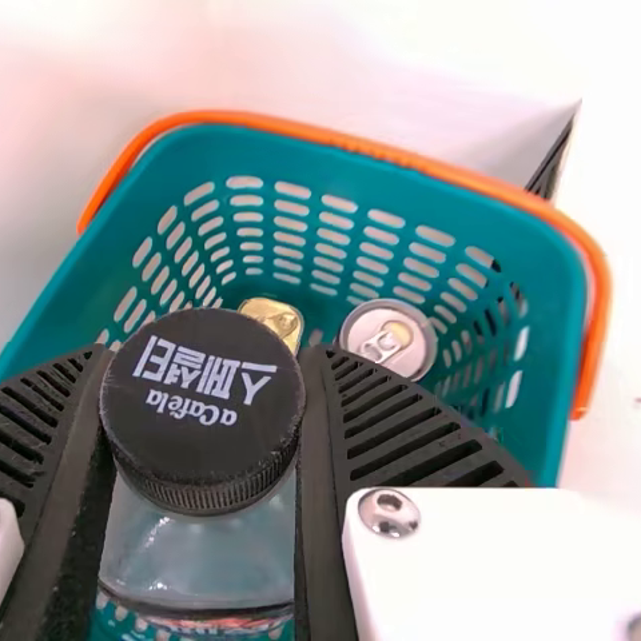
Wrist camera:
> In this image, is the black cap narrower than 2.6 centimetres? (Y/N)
N
